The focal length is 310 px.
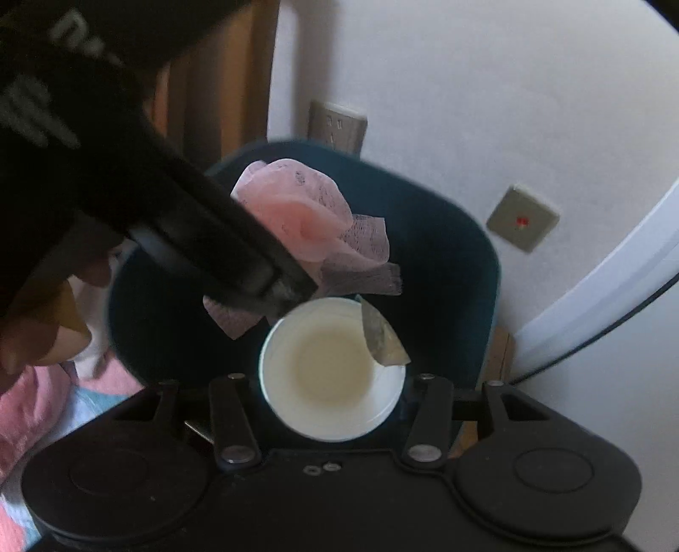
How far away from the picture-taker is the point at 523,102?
0.263m

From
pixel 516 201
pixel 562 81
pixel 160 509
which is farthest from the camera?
pixel 516 201

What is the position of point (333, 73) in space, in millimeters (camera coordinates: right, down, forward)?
(-2, -274, 337)

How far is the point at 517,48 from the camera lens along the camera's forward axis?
21.8cm

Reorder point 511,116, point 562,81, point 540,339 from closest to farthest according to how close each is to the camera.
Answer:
point 562,81 → point 511,116 → point 540,339

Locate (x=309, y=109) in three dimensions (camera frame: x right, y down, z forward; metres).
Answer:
(-0.037, -0.250, 0.394)

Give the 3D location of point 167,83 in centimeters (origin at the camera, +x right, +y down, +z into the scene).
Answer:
(-22.8, -27.7, 31.8)

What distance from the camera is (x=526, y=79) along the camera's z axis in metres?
0.241

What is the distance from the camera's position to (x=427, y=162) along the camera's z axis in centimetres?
39.1

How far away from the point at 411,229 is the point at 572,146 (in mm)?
248

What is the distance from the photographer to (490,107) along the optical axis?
0.951 ft

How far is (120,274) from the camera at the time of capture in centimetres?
15.1

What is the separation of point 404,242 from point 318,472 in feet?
0.811

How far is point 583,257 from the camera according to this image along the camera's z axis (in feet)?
1.206

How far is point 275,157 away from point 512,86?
27.2 centimetres

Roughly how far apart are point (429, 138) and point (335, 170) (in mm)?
184

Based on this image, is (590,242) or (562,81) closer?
(562,81)

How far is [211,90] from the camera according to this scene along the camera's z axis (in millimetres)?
364

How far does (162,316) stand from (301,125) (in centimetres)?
35.0

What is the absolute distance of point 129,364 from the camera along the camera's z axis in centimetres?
14.1

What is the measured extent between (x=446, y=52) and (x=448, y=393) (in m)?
0.353

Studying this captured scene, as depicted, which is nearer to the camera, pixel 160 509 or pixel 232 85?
pixel 160 509
